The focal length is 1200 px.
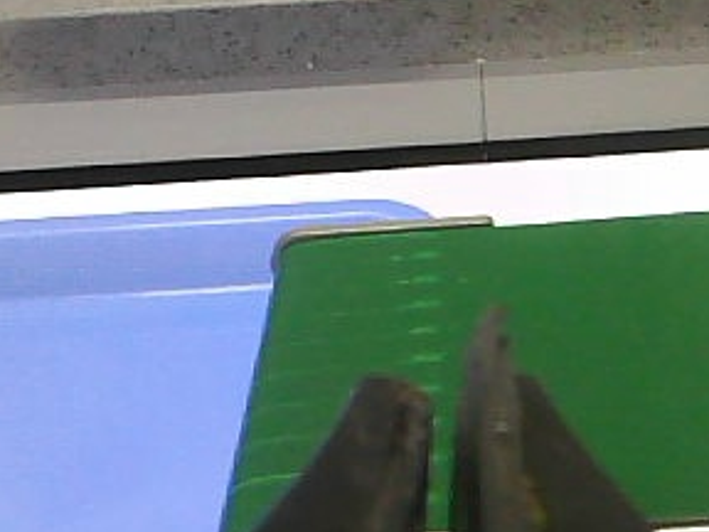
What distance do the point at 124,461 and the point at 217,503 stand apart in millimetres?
44

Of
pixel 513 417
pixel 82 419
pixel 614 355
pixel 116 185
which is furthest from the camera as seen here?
pixel 116 185

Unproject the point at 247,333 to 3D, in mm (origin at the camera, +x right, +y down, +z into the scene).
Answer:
(-44, 28, 505)

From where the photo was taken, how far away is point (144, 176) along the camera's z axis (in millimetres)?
642

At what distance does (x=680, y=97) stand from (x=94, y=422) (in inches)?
12.75

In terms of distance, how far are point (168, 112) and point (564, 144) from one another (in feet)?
0.67

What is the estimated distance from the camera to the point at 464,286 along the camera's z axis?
0.40 meters

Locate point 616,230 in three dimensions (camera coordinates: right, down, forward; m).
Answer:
(0.092, -0.012, 0.420)

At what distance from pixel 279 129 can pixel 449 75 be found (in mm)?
92

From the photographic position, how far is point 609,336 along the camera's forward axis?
0.37 metres

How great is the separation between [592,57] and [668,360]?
0.869 feet

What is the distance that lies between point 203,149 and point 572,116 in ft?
0.63

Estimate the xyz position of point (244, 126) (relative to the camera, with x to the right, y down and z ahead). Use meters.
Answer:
(-0.056, -0.071, 0.621)

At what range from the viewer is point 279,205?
53.5 cm

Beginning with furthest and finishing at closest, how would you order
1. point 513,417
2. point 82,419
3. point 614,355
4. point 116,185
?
point 116,185, point 82,419, point 614,355, point 513,417

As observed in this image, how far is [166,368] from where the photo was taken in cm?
49.0

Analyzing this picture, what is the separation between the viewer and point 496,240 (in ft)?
1.39

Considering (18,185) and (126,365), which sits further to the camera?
(18,185)

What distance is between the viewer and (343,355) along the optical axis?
384 mm

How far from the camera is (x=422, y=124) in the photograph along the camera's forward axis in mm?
615

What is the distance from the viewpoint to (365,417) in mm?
100

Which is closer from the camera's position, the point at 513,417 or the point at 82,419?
the point at 513,417
